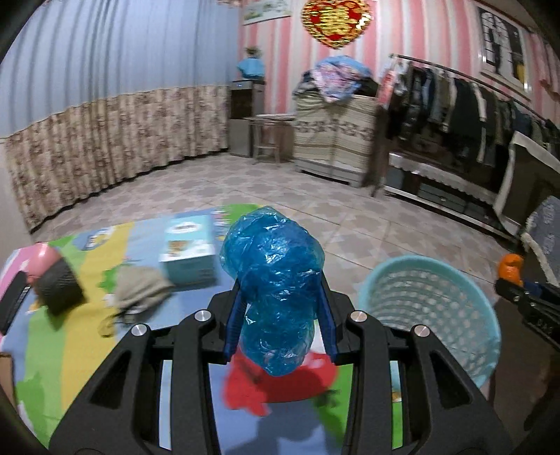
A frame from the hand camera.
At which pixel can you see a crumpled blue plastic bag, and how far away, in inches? (275, 279), 4 inches
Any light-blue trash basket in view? yes
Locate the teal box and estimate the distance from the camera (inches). (189, 252), 10 inches
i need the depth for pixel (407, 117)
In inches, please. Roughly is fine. 53
